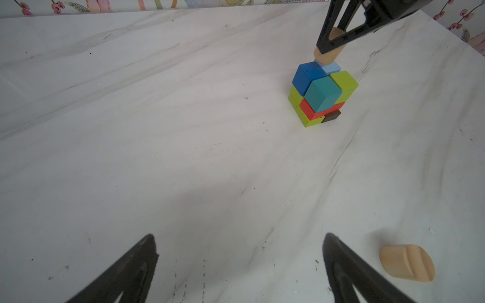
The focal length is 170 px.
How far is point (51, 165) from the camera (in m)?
0.209
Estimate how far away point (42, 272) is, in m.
0.163
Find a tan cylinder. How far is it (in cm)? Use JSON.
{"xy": [406, 262], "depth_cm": 16.7}
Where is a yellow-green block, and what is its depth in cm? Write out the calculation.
Pixel: (342, 78)
Endpoints: (342, 71), (347, 99)
Apparent span = √((347 − 342)² + (99 − 71)²) = 28 px
Real span ≈ 3.8 cm
Distance = focal length × real span / apparent span = 170 × 3.8 / 28 = 23.1 cm
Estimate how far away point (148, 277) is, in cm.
8.7
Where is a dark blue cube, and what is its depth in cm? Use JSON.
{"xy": [310, 72], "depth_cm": 23.9}
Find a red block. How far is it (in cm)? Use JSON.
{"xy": [312, 115], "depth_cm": 25.0}
